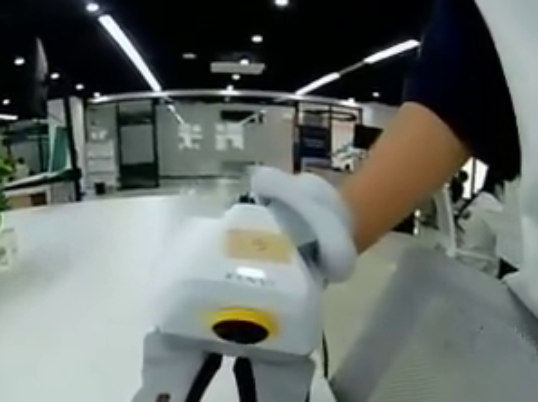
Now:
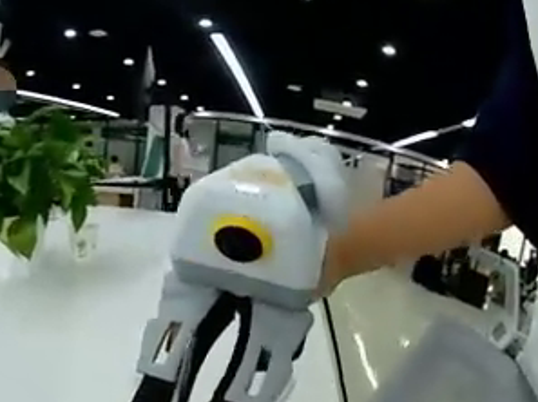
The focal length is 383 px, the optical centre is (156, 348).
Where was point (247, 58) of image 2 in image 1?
[138, 35]
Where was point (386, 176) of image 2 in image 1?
[294, 125]
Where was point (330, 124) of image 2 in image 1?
[229, 84]
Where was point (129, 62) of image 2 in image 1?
[20, 61]
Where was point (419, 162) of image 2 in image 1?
[325, 105]
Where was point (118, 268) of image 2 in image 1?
[44, 269]
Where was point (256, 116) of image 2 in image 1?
[154, 91]
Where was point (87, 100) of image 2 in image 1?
out of view
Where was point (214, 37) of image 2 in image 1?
[102, 19]
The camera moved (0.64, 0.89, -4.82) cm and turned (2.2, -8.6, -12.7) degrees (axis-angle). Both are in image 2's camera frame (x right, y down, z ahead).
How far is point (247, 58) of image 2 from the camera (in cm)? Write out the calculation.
In image 1: (138, 35)
Lens distortion: too large to triangulate
Depth ~ 364.0 cm
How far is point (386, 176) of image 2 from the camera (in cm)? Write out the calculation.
In image 1: (294, 125)
Lens distortion: too large to triangulate
Depth ~ 471.2 cm
